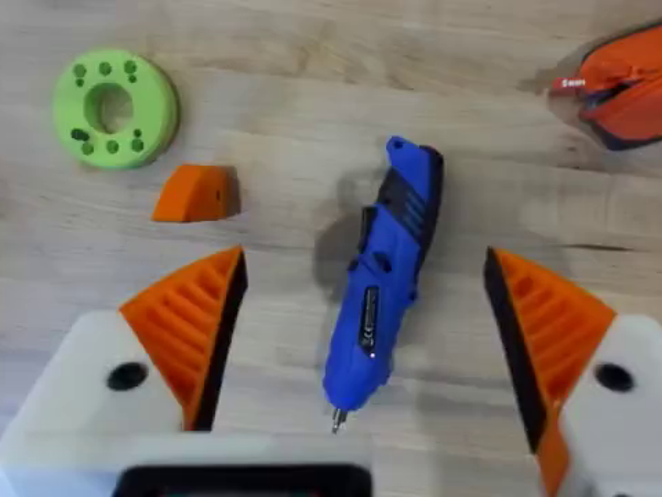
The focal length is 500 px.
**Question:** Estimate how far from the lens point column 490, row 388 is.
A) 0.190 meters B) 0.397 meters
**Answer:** B)

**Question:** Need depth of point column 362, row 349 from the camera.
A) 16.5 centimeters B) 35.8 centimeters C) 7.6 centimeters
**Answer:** B)

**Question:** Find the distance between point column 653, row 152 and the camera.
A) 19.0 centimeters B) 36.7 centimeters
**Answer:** B)

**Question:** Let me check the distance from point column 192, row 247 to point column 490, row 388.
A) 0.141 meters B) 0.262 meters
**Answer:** B)

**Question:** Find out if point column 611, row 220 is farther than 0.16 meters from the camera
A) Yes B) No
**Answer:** A)

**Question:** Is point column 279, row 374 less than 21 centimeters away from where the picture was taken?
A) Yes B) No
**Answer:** B)

